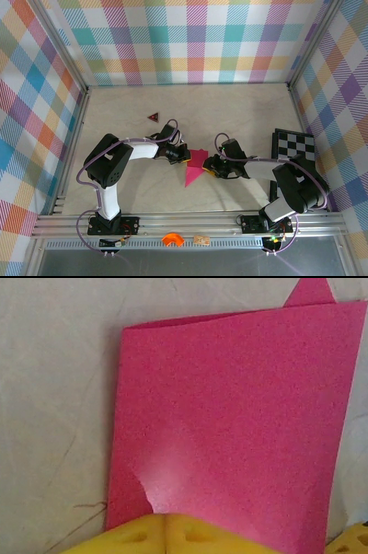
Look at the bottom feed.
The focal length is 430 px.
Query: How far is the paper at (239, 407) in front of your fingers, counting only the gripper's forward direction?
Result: 17 mm
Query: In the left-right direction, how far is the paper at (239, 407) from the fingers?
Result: 17 mm right
